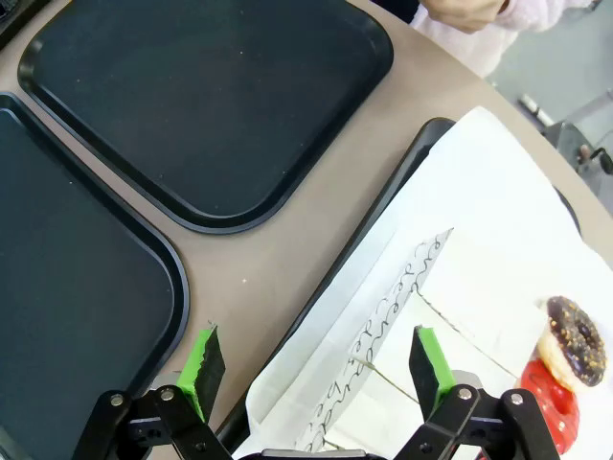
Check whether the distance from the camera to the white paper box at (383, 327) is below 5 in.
No
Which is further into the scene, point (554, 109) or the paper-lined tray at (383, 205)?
It's point (554, 109).
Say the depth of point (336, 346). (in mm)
It's about 223 mm away.
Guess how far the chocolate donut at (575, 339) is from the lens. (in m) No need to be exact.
Somewhere near 0.21 m.
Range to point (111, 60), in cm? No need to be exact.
That's 26 cm.
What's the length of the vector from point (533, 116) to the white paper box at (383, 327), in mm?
Around 1844 mm.
